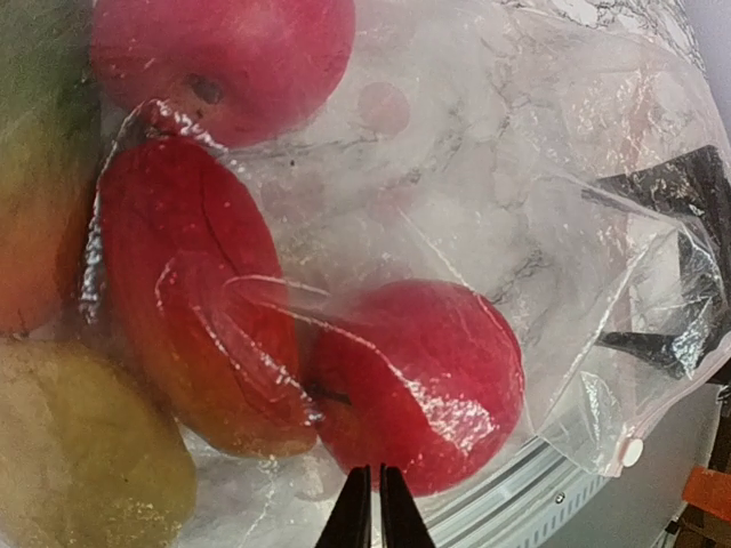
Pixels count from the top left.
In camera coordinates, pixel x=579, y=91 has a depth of 22.6 cm.
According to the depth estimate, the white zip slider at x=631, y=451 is 15.2 cm from the camera.
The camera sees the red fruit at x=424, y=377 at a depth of 10.3 cm.
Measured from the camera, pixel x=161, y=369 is 9.7 cm away.
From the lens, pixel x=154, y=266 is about 9.4 cm away.
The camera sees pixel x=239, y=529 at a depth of 14.4 cm.
